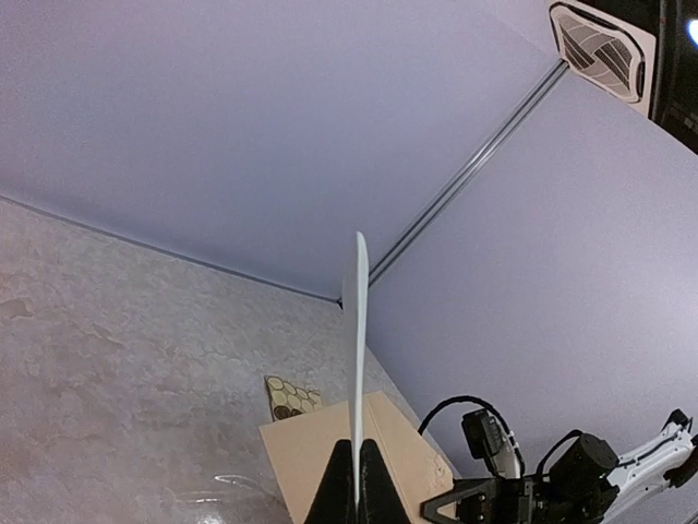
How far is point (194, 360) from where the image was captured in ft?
1.572

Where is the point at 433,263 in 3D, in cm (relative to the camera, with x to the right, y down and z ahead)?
(21.5, 0.2, 98.5)

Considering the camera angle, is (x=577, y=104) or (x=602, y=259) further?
(x=577, y=104)

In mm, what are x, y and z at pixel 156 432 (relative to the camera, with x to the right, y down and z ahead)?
(-206, 180, 347)

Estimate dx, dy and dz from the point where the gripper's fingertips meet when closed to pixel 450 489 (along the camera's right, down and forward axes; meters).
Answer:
(0.099, 0.174, 0.235)

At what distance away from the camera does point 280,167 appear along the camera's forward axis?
26.27 inches

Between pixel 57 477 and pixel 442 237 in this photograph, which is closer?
pixel 57 477

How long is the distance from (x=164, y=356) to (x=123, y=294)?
109 millimetres

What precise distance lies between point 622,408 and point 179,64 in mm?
1015

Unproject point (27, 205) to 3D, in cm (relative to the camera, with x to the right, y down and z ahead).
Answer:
(-48.2, -8.5, 43.2)

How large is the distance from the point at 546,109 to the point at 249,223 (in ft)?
2.664

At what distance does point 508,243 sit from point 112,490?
0.897 m

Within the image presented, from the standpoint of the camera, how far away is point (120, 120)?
448 millimetres

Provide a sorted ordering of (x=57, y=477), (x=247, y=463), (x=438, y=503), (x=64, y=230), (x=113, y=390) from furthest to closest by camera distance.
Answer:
(x=64, y=230) > (x=247, y=463) > (x=113, y=390) > (x=438, y=503) > (x=57, y=477)

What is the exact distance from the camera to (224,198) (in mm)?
641

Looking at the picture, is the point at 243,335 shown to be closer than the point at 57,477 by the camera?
No

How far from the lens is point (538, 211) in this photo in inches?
33.57

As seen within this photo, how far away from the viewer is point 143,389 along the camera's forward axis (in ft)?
1.243

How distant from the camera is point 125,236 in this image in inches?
22.72

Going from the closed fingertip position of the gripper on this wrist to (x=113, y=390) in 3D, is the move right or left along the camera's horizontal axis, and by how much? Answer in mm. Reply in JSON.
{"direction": "left", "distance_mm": 255}

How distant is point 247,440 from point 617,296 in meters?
0.775

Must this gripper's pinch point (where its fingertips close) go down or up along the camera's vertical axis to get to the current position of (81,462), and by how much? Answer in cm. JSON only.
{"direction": "down", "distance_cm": 12.9}

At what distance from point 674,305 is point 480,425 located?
24.12 inches

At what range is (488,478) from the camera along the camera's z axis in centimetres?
34.0

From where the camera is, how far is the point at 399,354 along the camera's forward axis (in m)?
0.977

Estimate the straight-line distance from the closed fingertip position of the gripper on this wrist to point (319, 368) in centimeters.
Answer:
62.4

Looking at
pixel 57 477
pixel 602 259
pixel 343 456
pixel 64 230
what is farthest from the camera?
pixel 602 259
